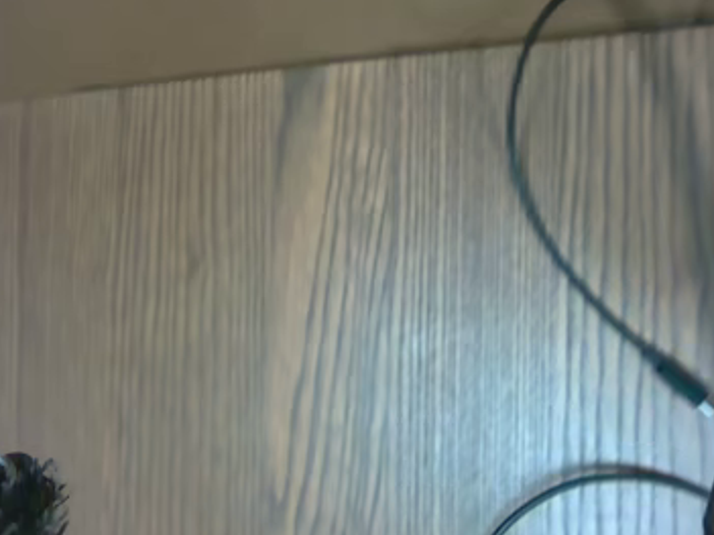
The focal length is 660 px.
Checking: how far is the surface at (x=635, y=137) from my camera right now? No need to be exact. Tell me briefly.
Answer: 0.32m or so.
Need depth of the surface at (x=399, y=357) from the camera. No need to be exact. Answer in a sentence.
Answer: I'd estimate 0.36m.
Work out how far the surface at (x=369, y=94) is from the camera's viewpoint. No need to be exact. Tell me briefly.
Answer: Depth: 0.37m.
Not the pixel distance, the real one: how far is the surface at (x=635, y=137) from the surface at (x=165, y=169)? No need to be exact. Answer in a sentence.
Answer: It comes to 0.28m.
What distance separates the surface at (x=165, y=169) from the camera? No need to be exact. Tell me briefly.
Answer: Depth: 0.43m.
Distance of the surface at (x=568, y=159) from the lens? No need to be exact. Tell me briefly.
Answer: Estimated at 0.33m.
